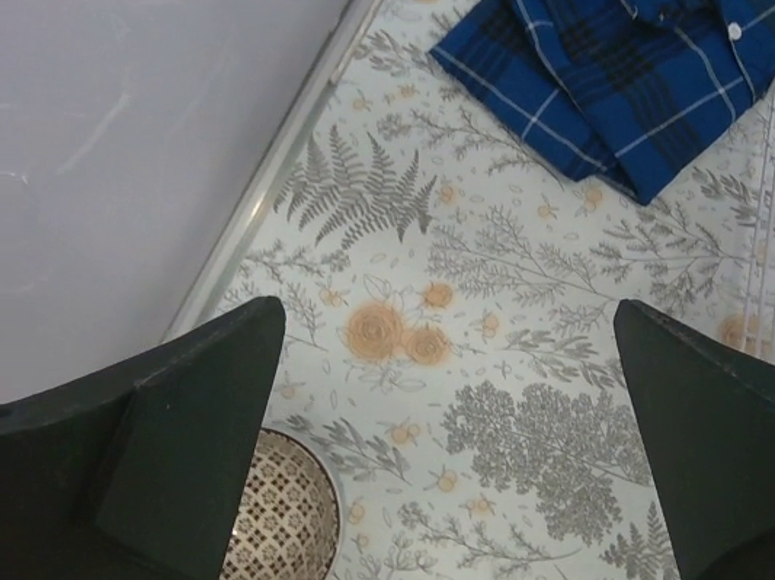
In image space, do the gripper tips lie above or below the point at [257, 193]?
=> below
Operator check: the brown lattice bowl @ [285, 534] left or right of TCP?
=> left
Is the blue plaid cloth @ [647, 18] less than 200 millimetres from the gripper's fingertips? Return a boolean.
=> false
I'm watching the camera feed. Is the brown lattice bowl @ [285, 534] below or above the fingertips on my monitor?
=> below
